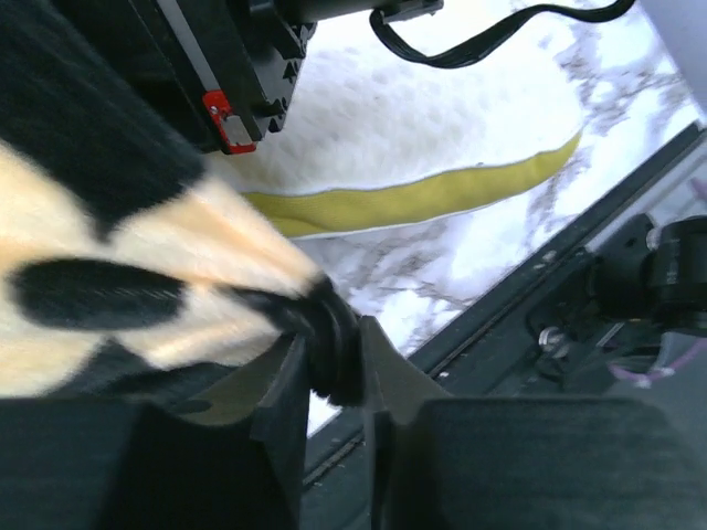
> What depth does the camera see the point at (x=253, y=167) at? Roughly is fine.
The camera is 19 cm from the point at (x=253, y=167).
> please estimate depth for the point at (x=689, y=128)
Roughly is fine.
It's roughly 51 cm from the lens.
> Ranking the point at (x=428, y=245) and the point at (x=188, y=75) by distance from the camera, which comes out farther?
The point at (x=428, y=245) is more distant.
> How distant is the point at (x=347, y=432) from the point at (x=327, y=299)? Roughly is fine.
It comes to 25 cm.
